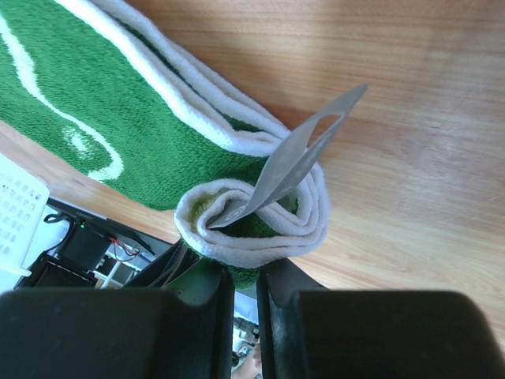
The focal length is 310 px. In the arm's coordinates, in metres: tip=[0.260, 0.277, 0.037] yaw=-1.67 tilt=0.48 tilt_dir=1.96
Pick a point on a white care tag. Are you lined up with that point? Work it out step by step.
White care tag: at (288, 165)
Going straight down, the gripper lands at: (264, 193)
Gap right in the image ≈ 0.013 m
Gap up in the image ≈ 0.060 m
Image right, in the arm's axes = (cos(yaw), sin(yaw)) = (cos(-1.67), sin(-1.67)) = (-0.099, -0.995)
Image up, in the arm's axes = (-sin(yaw), cos(yaw)) = (0.995, -0.099)
Move = gap right × image right + gap up × image up = 0.013 × (-0.099, -0.995) + 0.060 × (0.995, -0.099) = (0.058, -0.019) m
Target = tip + move = (0.260, 0.277) + (0.058, -0.019) = (0.318, 0.258) m
Length of the move = √(0.058² + (-0.019)²) = 0.061 m
Lined up (within 0.02 m)? 0.061 ≥ 0.02, so no
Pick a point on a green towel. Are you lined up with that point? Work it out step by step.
Green towel: at (99, 88)
Going straight down, the gripper lands at: (264, 193)
Gap right in the image ≈ -0.060 m
Gap up in the image ≈ 0.062 m
Image right, in the arm's axes = (cos(yaw), sin(yaw)) = (cos(-1.67), sin(-1.67)) = (-0.099, -0.995)
Image up, in the arm's axes = (-sin(yaw), cos(yaw)) = (0.995, -0.099)
Move = gap right × image right + gap up × image up = -0.060 × (-0.099, -0.995) + 0.062 × (0.995, -0.099) = (0.068, 0.054) m
Target = tip + move = (0.260, 0.277) + (0.068, 0.054) = (0.328, 0.331) m
Length of the move = √(0.068² + 0.054²) = 0.087 m
Lined up (within 0.02 m)? 0.087 ≥ 0.02, so no
